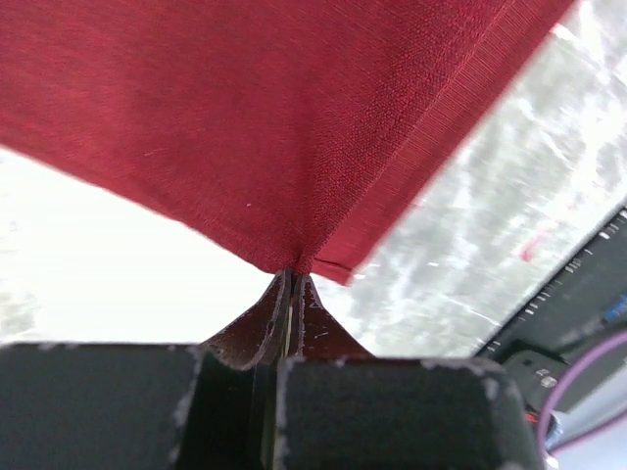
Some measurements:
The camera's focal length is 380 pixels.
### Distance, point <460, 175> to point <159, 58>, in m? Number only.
0.147

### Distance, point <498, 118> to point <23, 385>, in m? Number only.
0.200

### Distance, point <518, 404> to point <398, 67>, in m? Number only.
0.140

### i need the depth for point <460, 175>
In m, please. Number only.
0.195

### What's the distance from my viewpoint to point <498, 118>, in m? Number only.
0.181

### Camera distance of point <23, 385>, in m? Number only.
0.032

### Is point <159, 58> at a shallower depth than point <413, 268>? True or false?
True

